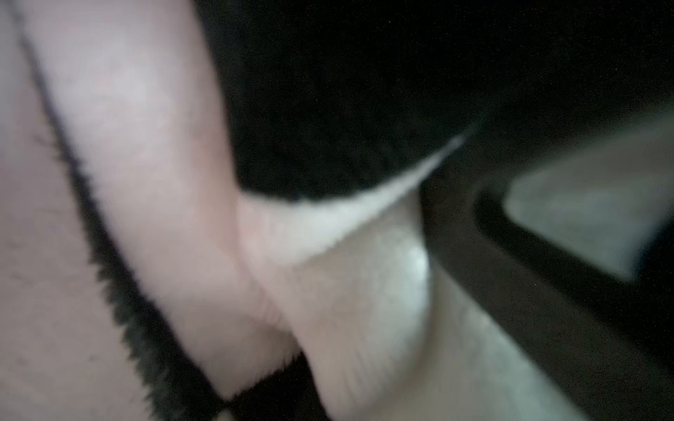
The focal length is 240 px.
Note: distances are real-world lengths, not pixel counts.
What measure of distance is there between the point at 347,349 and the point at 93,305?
0.060 meters

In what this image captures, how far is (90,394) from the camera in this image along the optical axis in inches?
2.25

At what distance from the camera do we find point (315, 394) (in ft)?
0.204

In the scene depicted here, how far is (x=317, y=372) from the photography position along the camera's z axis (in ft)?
0.201

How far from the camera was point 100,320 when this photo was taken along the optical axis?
0.179 ft

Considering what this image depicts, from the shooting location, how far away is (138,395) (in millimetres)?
63

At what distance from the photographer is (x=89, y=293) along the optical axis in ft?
0.173

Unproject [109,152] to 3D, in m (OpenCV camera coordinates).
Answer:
(-0.047, -0.011, 0.049)

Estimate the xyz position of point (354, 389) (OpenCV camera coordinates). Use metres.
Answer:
(0.005, 0.043, 0.059)

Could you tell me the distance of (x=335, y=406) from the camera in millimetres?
59

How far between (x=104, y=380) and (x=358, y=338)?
0.209 feet

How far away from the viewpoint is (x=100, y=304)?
2.13 inches

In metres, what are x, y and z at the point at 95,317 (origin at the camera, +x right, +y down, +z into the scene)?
(-0.056, 0.024, 0.054)

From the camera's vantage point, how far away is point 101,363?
5.7 centimetres
